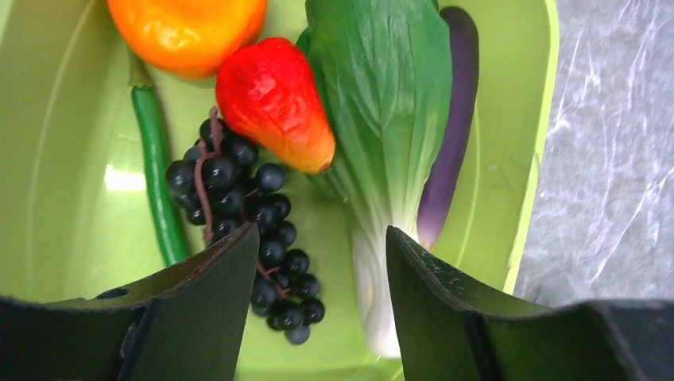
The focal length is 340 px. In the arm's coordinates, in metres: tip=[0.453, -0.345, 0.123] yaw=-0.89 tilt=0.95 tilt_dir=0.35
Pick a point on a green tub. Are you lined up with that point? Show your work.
Green tub: pixel (75, 222)
Spot straight below the gripper: (280, 219)
Offset right in the picture ≈ -0.112 m
Offset up in the picture ≈ 0.000 m
Picture right, in the arm's axes = (cos(yaw), sin(yaw)) = (cos(-0.89), sin(-0.89)) = (0.629, -0.777)
Picture up, in the arm's axes = (-sin(yaw), cos(yaw)) = (0.777, 0.629)
Move = offset right × picture right + offset up × picture up = -0.112 × (0.629, -0.777) + 0.000 × (0.777, 0.629) = (-0.070, 0.087) m
Target = tip + move = (0.453, -0.345) + (-0.070, 0.087) = (0.383, -0.258) m
Distance to move = √((-0.070)² + 0.087²) = 0.112 m
Lined up (within 0.02 m)? 0.112 ≥ 0.02, so no
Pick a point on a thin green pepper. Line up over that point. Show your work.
Thin green pepper: pixel (169, 233)
Spot straight below the gripper: (280, 219)
Offset right in the picture ≈ -0.064 m
Offset up in the picture ≈ -0.007 m
Picture right, in the arm's axes = (cos(yaw), sin(yaw)) = (cos(-0.89), sin(-0.89)) = (0.629, -0.777)
Picture up, in the arm's axes = (-sin(yaw), cos(yaw)) = (0.777, 0.629)
Move = offset right × picture right + offset up × picture up = -0.064 × (0.629, -0.777) + (-0.007) × (0.777, 0.629) = (-0.046, 0.045) m
Target = tip + move = (0.453, -0.345) + (-0.046, 0.045) = (0.407, -0.300) m
Distance to move = √((-0.046)² + 0.045²) = 0.064 m
Lined up before the move (within 0.02 m)? 0.064 ≥ 0.02, so no
